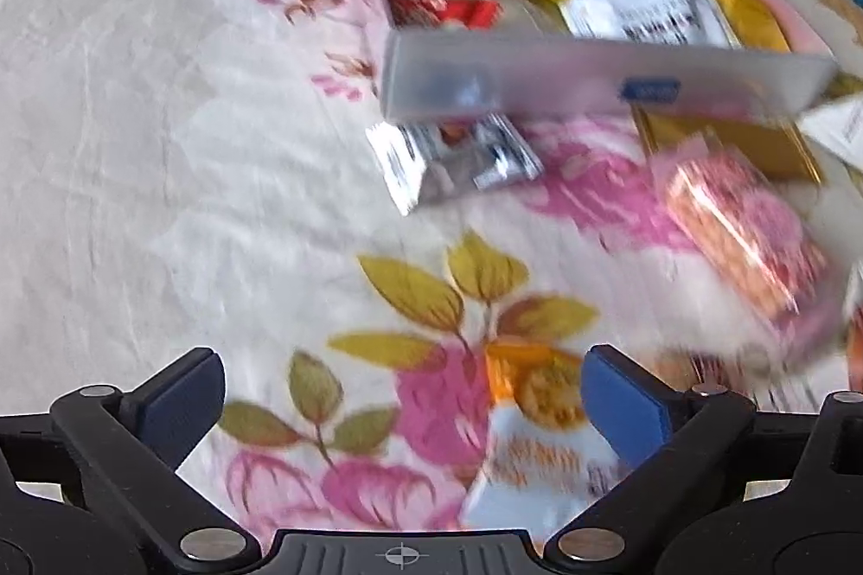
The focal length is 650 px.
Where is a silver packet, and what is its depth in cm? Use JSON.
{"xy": [426, 165], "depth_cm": 24.5}
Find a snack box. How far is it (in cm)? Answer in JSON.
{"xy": [426, 71], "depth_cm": 25.6}
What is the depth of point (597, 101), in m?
0.282
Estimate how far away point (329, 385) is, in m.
0.197
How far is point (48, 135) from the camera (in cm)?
25.4
